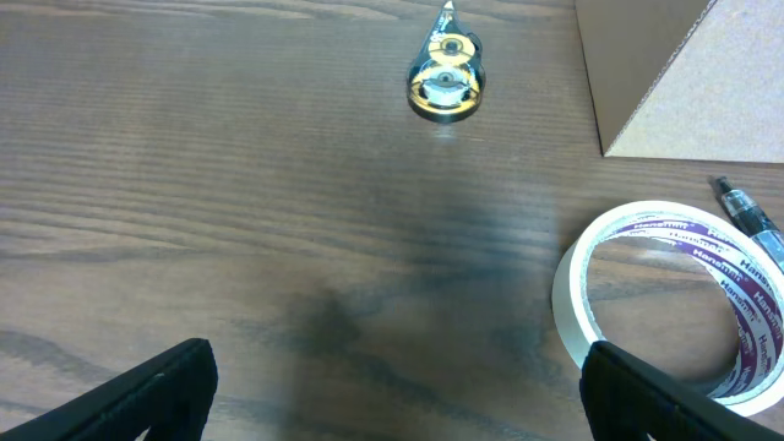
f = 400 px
[request] Which way, and how far, should the hand shift sideways to be centered on the black pen?
[reply] Right 0.175 metres
[request] Given the gripper's current pointing direction, how far ahead of the fingertips is the black pen?
[reply] 0.103 metres
